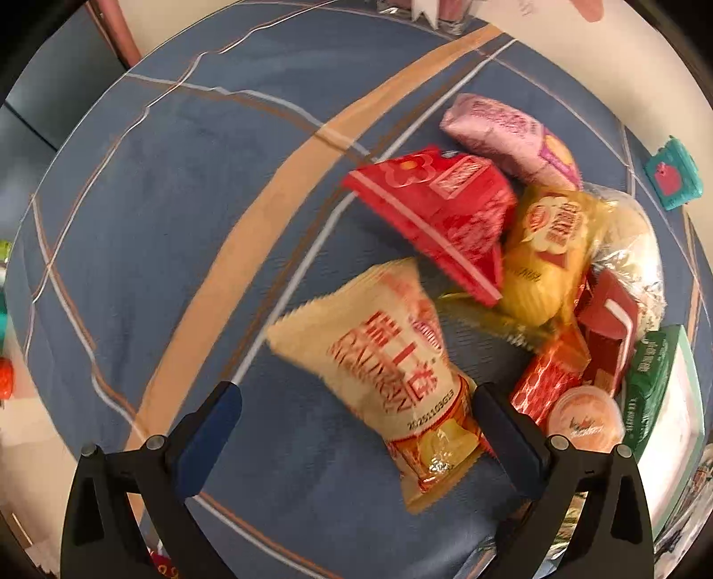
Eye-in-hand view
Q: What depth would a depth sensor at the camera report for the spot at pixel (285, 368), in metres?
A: From where the picture was taken, the spot at pixel (285, 368) is about 0.107 m away.
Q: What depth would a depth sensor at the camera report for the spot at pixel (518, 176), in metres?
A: From where the picture was taken, the spot at pixel (518, 176) is about 0.112 m away.
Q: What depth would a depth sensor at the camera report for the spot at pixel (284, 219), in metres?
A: From where the picture was taken, the spot at pixel (284, 219) is about 0.117 m away.
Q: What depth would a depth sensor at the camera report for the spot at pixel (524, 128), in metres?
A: From where the picture was taken, the spot at pixel (524, 128) is about 0.099 m away.
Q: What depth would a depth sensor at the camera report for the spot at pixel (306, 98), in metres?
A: From where the picture was taken, the spot at pixel (306, 98) is about 0.131 m away.
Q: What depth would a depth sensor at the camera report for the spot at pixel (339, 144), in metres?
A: From where the picture was taken, the spot at pixel (339, 144) is about 0.125 m away.
